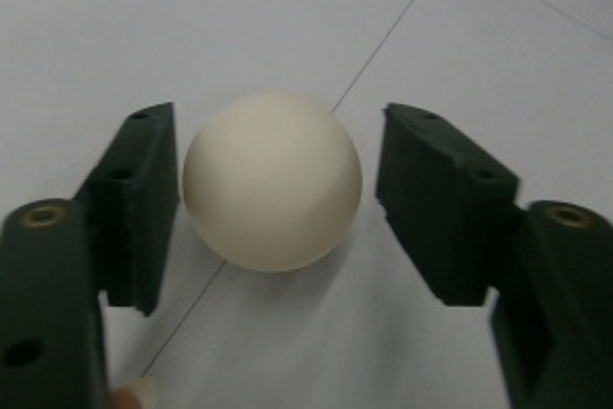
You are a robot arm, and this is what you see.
### Before I do anything, I need to know how wide the white ball is. In mm, please. Leave out the unit.
35

### Depth estimate for the white ball, please. In mm, please. Leave out the unit.
86

